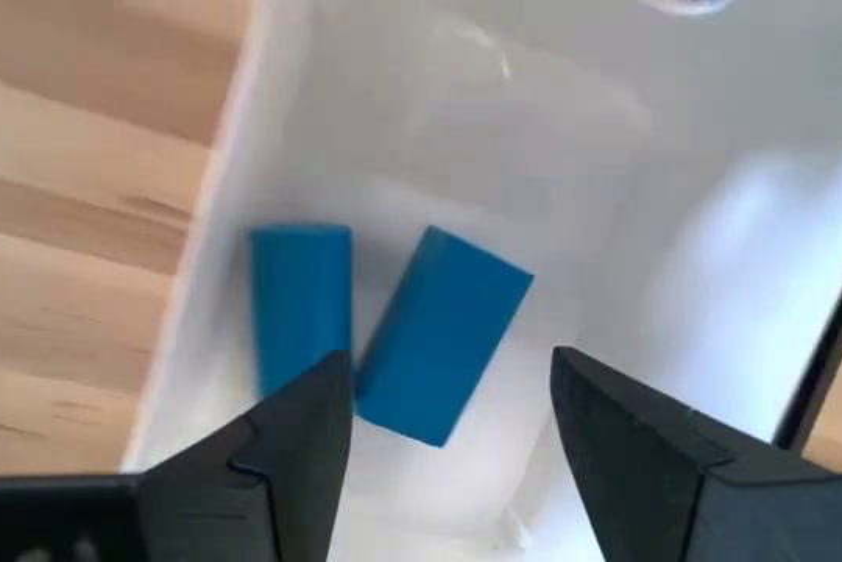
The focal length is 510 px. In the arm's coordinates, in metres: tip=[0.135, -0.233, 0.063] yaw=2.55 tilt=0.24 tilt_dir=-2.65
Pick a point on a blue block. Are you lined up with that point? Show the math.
Blue block: at (460, 291)
Going straight down, the gripper lands at: (429, 321)
Error right in the picture: about 0.010 m
Error up in the picture: about 0.009 m
Picture right, in the arm's axes = (cos(yaw), sin(yaw)) = (cos(2.55), sin(2.55)) = (-0.830, 0.558)
Picture up, in the arm's axes = (-sin(yaw), cos(yaw)) = (-0.558, -0.830)
Move = error right * picture right + error up * picture up = 0.010 * (-0.830, 0.558) + 0.009 * (-0.558, -0.830) = (-0.013, -0.002) m
Target = tip + move = (0.135, -0.233) + (-0.013, -0.002) = (0.122, -0.235) m
Length of the move = sqrt((-0.013)^2 + (-0.002)^2) = 0.013 m
Lined up (within 0.02 m)? 0.013 < 0.02, so yes
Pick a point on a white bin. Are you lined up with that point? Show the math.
White bin: at (652, 147)
Going straight down, the gripper lands at: (429, 321)
Error right in the picture: about 0.084 m
Error up in the picture: about 0.055 m
Picture right, in the arm's axes = (cos(yaw), sin(yaw)) = (cos(2.55), sin(2.55)) = (-0.830, 0.558)
Picture up, in the arm's axes = (-sin(yaw), cos(yaw)) = (-0.558, -0.830)
Move = error right * picture right + error up * picture up = 0.084 * (-0.830, 0.558) + 0.055 * (-0.558, -0.830) = (-0.100, 0.001) m
Target = tip + move = (0.135, -0.233) + (-0.100, 0.001) = (0.035, -0.232) m
Length of the move = sqrt((-0.100)^2 + 0.001^2) = 0.100 m
Lined up (within 0.02 m)? 0.100 >= 0.02, so no
